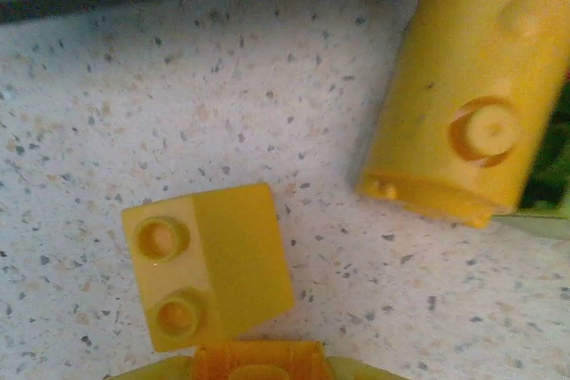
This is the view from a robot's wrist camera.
1. the yellow lego @ x=208, y=252, width
34mm.
2. Could you estimate how far the yellow lego @ x=208, y=252 is from the camera?
79mm.
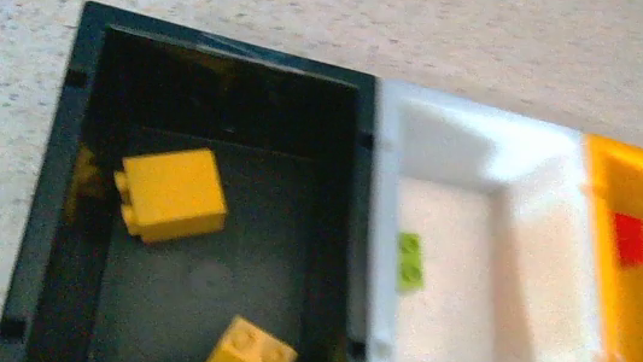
3. Could you estimate how far the black container @ x=110, y=314 is from the camera?
219mm.
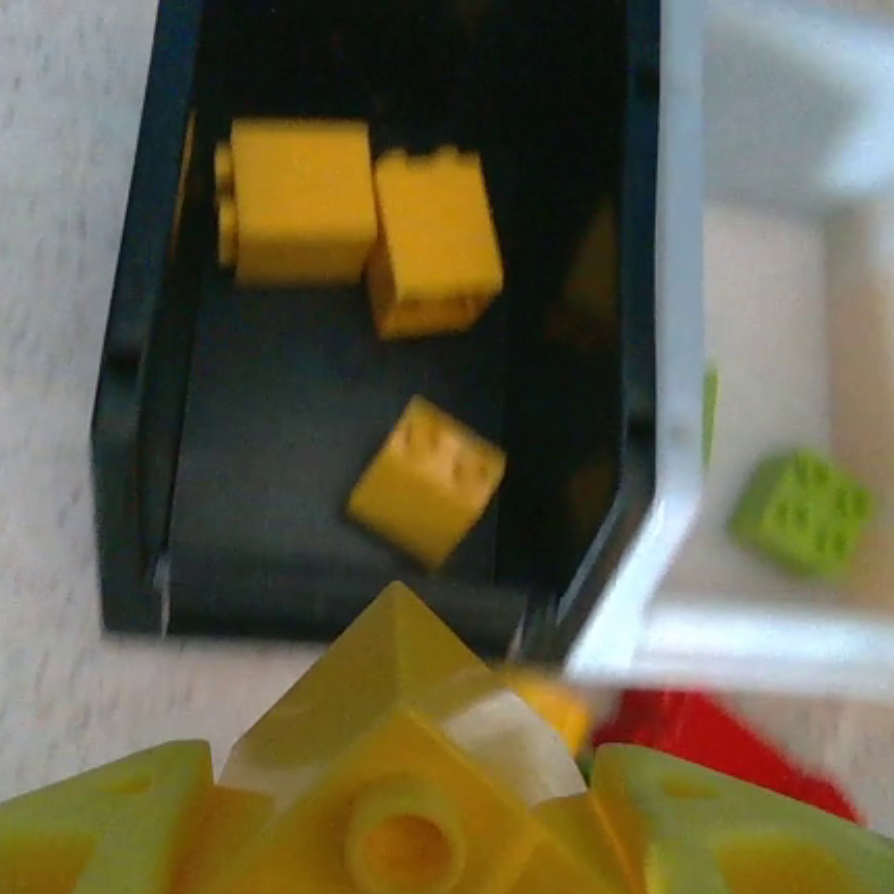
4. Could you estimate how far the green brick @ x=801, y=513 is from the camera?
251mm.
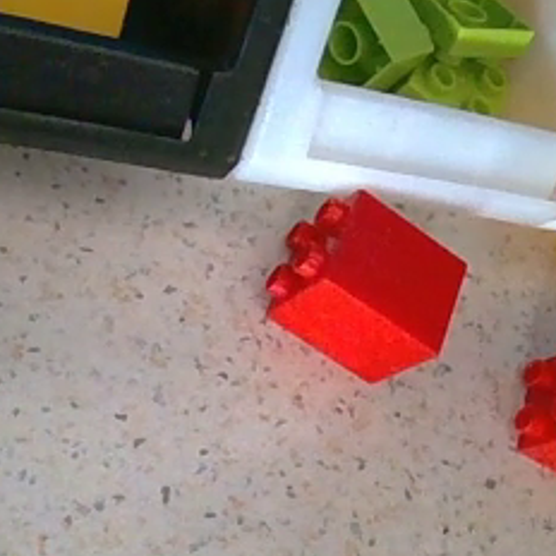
5. Could you estimate how far the red lego @ x=365, y=291 is from the camera?
239mm.
